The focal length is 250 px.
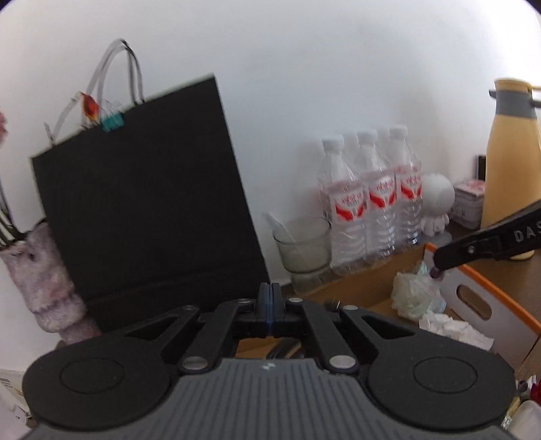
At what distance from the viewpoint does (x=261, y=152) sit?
35.5cm

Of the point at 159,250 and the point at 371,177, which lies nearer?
the point at 159,250

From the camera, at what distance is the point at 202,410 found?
0.041m

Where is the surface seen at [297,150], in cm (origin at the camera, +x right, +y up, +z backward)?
(4.2, 11.4, -36.5)

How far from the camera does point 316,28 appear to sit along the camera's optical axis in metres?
0.299

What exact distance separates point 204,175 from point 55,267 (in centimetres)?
25.5

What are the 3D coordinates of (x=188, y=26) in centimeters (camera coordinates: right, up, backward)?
(-11.6, 28.6, -26.3)

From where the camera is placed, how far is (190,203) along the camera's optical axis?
25.0 centimetres

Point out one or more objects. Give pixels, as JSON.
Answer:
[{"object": "yellow thermos", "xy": [511, 152]}]

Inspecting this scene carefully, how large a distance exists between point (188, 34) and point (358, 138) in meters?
0.300

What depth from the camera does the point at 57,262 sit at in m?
0.257

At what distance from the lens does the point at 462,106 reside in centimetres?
39.7

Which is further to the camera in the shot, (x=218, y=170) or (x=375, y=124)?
(x=375, y=124)

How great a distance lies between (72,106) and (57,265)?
217mm

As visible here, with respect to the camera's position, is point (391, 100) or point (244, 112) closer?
point (244, 112)

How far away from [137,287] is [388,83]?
1.617ft

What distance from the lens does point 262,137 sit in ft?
1.139

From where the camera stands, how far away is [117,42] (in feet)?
0.803
